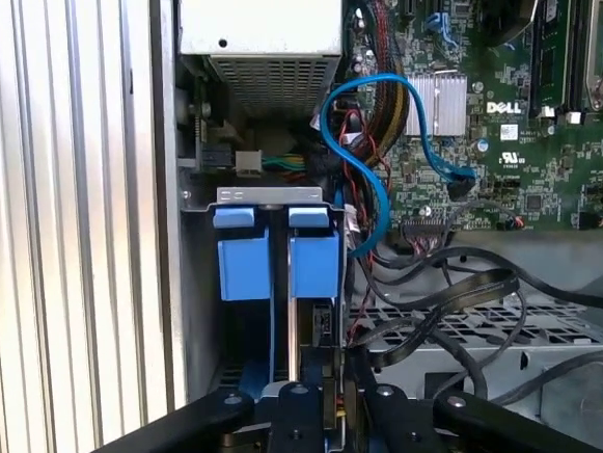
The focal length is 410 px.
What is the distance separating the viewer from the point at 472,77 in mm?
306

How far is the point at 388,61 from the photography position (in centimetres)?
23.1

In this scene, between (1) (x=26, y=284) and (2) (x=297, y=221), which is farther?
(1) (x=26, y=284)

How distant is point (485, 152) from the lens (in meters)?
0.312

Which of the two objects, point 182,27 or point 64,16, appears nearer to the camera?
point 182,27

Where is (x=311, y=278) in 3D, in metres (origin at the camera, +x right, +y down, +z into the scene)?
(0.004, 0.022, 0.175)

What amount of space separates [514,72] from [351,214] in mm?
175

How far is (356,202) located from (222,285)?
4.48 inches

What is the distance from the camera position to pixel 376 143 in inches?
9.89

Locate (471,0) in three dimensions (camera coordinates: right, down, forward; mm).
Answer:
(123, -164, 300)

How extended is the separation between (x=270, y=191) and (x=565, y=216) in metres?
0.266

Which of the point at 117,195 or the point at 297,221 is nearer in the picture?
the point at 297,221

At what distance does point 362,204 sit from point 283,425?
0.178m

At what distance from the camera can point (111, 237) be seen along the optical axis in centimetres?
31.8

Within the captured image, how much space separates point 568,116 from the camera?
29.7 centimetres

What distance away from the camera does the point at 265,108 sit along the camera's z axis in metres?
0.256

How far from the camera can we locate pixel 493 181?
31.4 centimetres

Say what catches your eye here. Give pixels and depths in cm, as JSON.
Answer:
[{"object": "disk", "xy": [316, 265], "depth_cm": 17.5}]
